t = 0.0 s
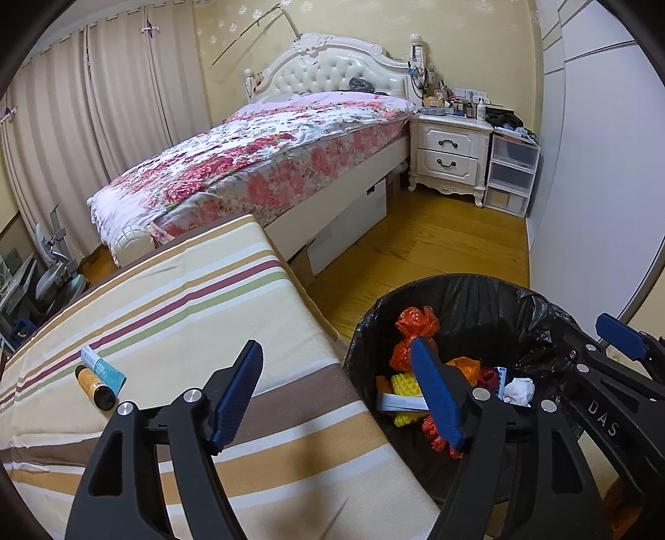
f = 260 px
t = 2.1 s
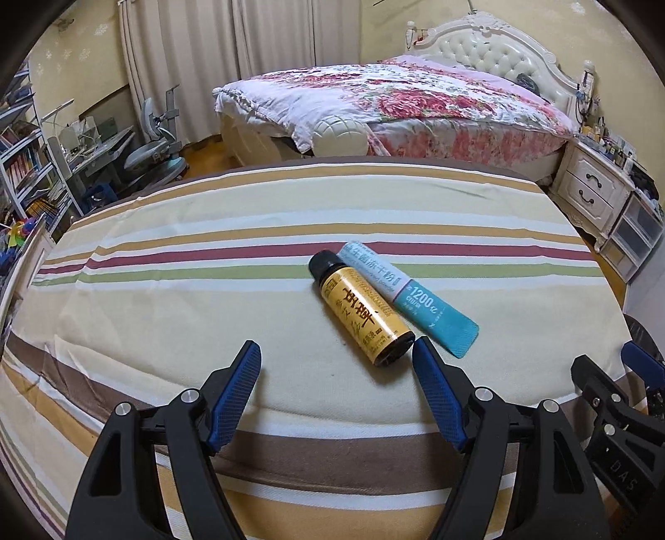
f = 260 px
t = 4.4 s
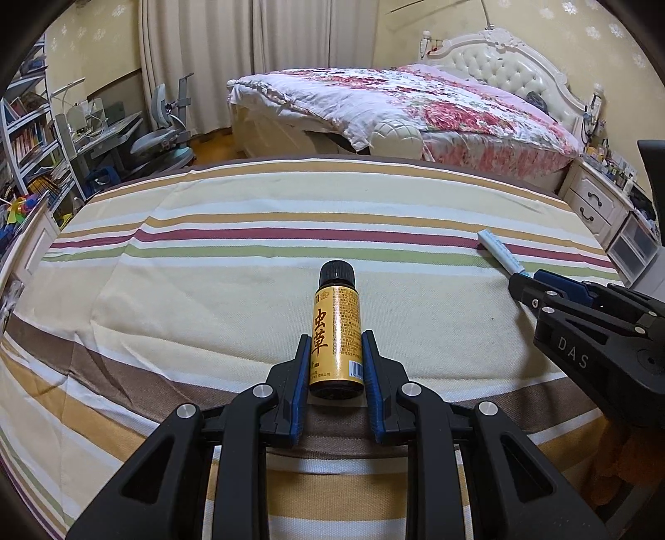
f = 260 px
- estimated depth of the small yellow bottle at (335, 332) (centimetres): 11
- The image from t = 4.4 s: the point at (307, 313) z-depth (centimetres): 14
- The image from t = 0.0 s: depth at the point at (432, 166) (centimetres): 146
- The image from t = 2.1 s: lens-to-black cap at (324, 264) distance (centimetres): 14
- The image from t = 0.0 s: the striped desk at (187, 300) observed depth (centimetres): 22
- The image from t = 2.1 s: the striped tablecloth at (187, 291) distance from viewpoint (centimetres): 16
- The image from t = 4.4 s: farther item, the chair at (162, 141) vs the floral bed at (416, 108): chair
